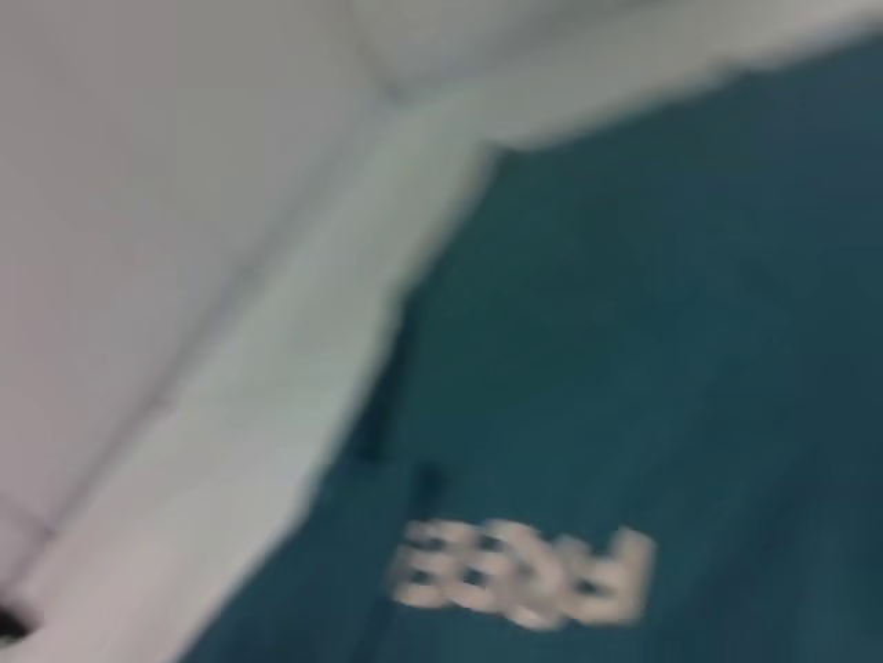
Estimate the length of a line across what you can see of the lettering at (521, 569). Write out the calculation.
Actual size ≈ 5.5 cm
Edge pixels: (518, 625), (525, 524)
Apparent size = √((525 − 518)² + (625 − 524)²) = 101 px
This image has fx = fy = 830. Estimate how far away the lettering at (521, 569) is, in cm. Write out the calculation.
Distance = focal length × actual size ÷ apparent size = 830 × 5.5 ÷ 101 = 45.2 cm
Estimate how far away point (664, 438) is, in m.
0.43
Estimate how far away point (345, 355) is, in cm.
72.6
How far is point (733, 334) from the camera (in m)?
0.45
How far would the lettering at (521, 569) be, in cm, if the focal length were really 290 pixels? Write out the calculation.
Distance = focal length × actual size ÷ apparent size = 290 × 5.5 ÷ 101 = 15.8 cm
